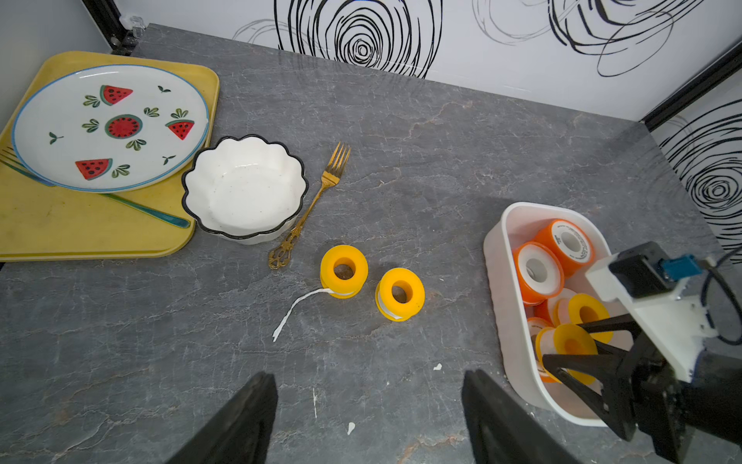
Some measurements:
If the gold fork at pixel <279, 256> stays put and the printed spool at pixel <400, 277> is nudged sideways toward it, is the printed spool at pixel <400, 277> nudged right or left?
left
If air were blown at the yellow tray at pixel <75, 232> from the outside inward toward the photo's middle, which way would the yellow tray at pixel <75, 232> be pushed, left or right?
right
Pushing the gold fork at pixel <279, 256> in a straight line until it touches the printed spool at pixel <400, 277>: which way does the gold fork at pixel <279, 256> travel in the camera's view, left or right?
right
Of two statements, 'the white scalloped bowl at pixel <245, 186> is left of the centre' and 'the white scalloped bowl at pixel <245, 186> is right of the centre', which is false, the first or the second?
the second
